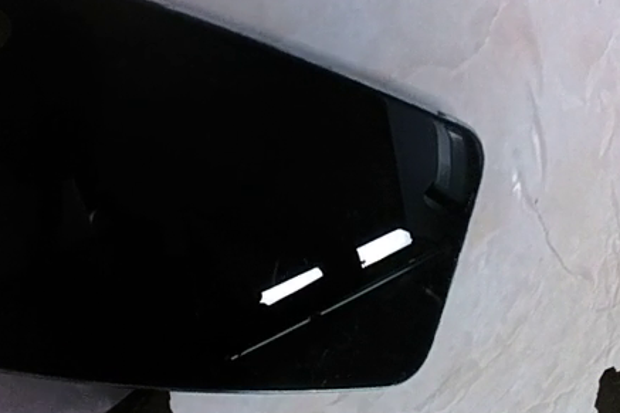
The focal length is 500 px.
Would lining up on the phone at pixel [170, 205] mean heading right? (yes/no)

no

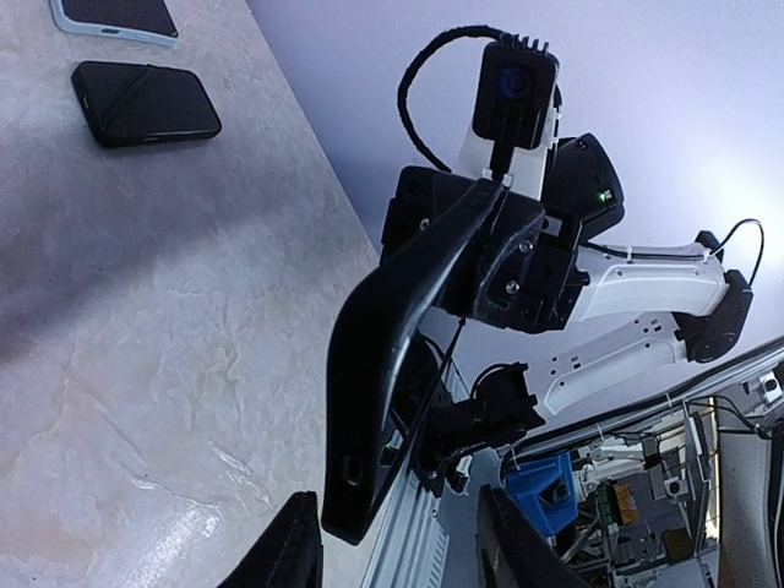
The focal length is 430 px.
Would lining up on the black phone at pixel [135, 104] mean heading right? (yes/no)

no

